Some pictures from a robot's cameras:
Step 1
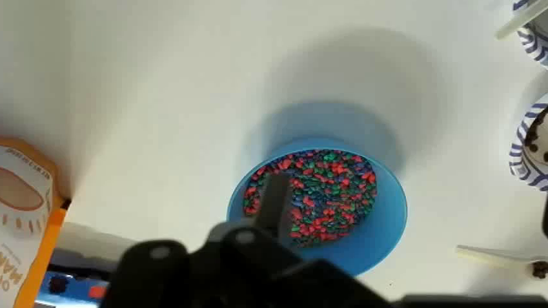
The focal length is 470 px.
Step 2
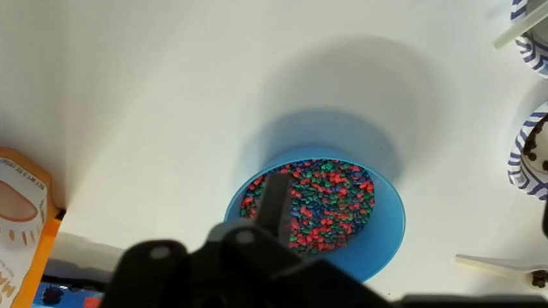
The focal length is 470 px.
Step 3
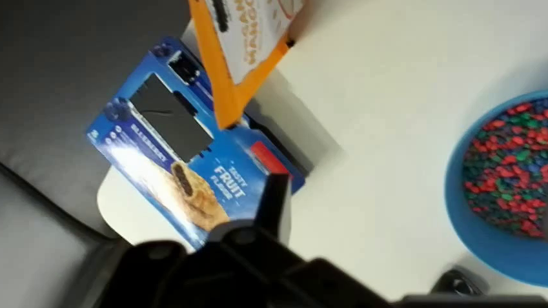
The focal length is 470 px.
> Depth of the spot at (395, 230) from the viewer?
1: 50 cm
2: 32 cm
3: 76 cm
1
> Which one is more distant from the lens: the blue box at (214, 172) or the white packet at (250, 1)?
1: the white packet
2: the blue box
2
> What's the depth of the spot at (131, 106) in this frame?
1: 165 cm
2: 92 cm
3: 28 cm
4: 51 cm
4
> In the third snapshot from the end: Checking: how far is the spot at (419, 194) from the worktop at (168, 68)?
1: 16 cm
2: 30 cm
2
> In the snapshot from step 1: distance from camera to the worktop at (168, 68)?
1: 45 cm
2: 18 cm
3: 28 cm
1
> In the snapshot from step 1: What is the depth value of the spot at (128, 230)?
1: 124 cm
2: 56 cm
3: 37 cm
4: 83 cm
2
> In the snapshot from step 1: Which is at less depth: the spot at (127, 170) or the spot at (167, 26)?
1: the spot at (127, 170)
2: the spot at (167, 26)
2
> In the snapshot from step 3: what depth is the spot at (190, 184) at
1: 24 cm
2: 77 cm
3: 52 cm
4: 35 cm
3
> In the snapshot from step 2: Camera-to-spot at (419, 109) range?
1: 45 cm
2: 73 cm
1
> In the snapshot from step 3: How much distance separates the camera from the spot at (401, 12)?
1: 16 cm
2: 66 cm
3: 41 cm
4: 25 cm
3
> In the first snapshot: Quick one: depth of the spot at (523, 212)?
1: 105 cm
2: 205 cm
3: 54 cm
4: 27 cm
3
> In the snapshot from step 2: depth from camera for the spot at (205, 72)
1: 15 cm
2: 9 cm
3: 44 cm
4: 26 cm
3
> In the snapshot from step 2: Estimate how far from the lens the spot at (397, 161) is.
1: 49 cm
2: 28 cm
1
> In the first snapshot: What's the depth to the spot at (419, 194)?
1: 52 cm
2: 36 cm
1
